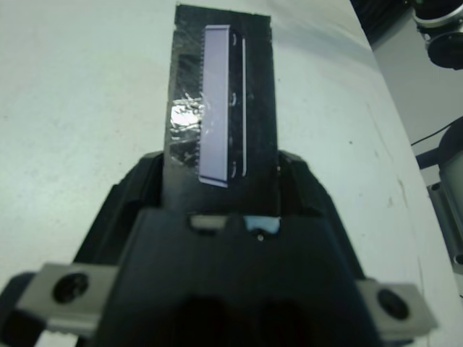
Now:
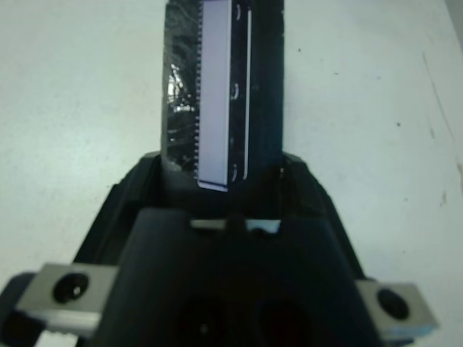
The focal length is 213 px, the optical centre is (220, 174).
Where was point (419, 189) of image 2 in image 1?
[369, 190]
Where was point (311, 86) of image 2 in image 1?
[287, 103]
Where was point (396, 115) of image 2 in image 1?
[348, 136]
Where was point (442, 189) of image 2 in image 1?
[387, 194]
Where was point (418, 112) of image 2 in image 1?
[365, 138]
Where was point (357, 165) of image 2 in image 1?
[321, 161]
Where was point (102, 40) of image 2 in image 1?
[134, 38]
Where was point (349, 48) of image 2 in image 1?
[313, 87]
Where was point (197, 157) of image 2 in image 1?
moved
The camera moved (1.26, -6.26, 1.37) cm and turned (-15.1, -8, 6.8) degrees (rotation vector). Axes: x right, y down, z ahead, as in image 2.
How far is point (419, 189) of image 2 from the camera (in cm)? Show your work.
In image 1: (369, 190)
Lens distortion: small
Corrected for the turn = (369, 190) rotated by (15.1, 8, -6.8) degrees = (421, 109)
Parallax in y = 109 - 189 = -80 px
Pixels from centre = 109 - 174 = -65 px
Depth = (focal length * move down - pixels from centre * move ahead) / parallax = (213 * (-6.26) - (-65) * 1.37) / (-80) = (-1333.38 - (-89.05)) / (-80) = -1244.33 / (-80) = 15.6 cm
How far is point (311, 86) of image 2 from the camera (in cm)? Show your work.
In image 1: (287, 103)
Lens distortion: small
Corrected for the turn = (287, 103) rotated by (15.1, 8, -6.8) degrees = (320, 14)
Parallax in y = 14 - 86 = -72 px
Pixels from centre = 14 - 174 = -160 px
Depth = (focal length * move down - pixels from centre * move ahead) / parallax = (213 * (-6.26) - (-160) * 1.37) / (-72) = (-1333.38 - (-219.2)) / (-72) = -1114.18 / (-72) = 15.5 cm
